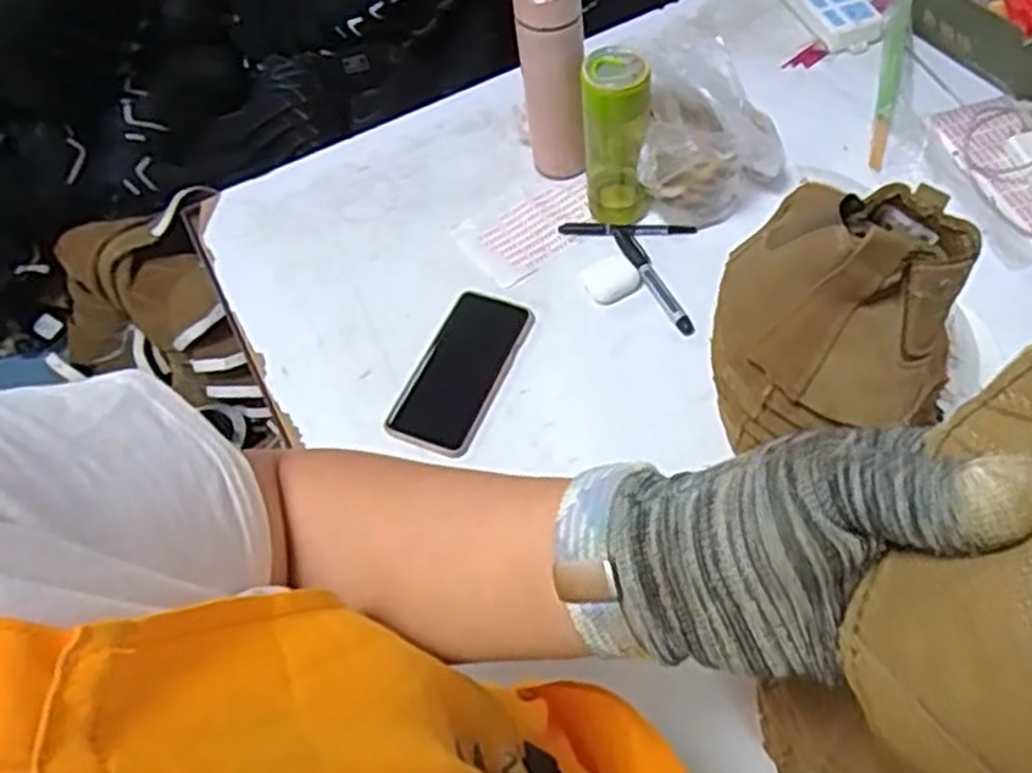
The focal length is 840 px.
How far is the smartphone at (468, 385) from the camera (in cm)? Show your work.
Edge pixels: (498, 297), (420, 446)
Real size across the line of sight ~ 15.4 cm
Size in the image = sqrt((498 - 420)**2 + (446 - 297)**2) = 168 px
Distance from the camera = focal length * real size / size in the image = 840 * 15.4 / 168 = 77.0 cm
